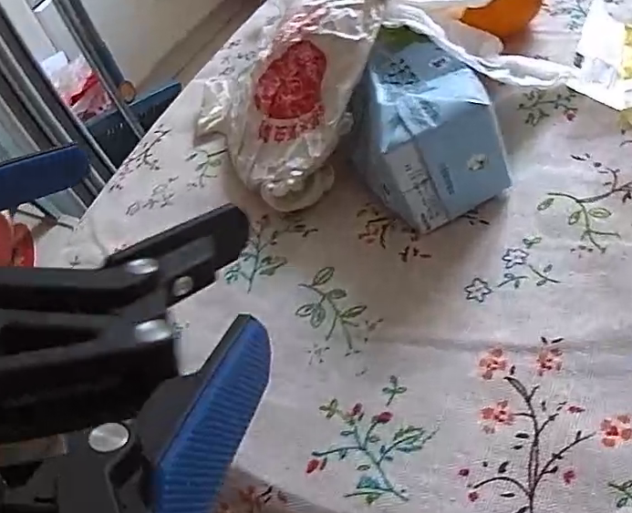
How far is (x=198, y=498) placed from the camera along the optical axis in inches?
3.40

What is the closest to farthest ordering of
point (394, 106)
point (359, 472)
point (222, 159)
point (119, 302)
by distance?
point (119, 302), point (359, 472), point (394, 106), point (222, 159)

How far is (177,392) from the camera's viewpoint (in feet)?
0.319

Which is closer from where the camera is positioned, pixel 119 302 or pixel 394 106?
pixel 119 302

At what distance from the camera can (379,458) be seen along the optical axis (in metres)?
0.165

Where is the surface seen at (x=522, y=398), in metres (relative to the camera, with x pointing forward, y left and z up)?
(0.157, -0.060, -0.044)

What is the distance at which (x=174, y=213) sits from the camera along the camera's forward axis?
0.288 m

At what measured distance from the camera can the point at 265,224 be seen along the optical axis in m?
0.256

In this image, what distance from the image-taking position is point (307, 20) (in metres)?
0.253

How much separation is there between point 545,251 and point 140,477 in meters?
0.156

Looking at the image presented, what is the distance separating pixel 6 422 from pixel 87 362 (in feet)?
0.084

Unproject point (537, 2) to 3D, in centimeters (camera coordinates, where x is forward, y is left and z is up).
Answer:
(25.0, -11.0, 13.1)

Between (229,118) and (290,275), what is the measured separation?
0.402 ft

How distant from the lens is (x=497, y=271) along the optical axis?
18.9 centimetres

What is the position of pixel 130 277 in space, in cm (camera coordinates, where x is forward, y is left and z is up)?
(13.1, 4.5, -0.6)

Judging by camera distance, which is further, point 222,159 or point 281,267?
point 222,159

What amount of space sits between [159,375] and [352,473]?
0.258ft

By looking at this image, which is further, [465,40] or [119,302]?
[465,40]

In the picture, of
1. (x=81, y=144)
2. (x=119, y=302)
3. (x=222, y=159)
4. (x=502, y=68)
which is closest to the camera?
(x=119, y=302)

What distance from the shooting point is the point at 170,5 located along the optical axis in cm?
131.9

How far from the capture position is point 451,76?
19.5 cm

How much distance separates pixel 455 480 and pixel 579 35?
0.232m

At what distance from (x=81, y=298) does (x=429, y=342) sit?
11.1 cm
